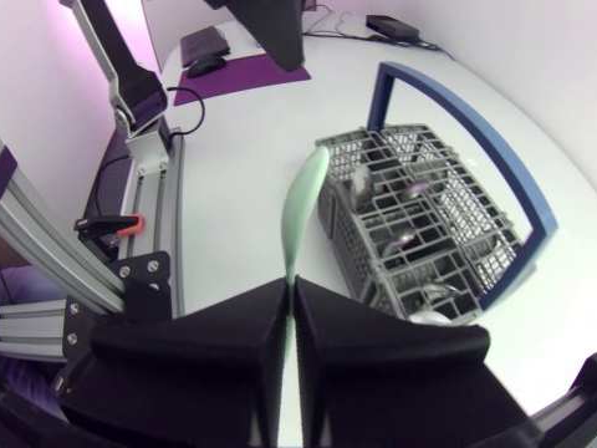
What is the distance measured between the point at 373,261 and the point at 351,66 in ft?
2.230

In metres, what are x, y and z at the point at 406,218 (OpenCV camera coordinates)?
(0.090, -0.004, 0.226)

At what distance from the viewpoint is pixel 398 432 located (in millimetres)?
32

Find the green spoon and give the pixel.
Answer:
(305, 213)

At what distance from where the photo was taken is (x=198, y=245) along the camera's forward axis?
0.361 meters

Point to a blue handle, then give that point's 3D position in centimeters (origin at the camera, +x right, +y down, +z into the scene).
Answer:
[484, 133], at (11.5, -5.4, 14.0)

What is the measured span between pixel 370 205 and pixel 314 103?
0.403 m

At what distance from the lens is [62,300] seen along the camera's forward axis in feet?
0.867

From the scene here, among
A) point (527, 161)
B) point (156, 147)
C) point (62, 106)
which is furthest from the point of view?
point (62, 106)

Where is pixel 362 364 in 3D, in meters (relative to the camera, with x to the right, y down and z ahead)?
(0.011, 0.023, 0.042)

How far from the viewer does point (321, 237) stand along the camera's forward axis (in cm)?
36.3

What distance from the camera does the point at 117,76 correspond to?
11.75 inches

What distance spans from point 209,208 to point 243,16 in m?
0.300

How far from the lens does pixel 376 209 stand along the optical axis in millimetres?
236

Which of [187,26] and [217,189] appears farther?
[187,26]

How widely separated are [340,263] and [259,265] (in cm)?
9.8

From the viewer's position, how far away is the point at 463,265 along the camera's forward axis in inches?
7.77

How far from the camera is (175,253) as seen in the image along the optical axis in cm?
32.9

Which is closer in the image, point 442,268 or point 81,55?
point 442,268
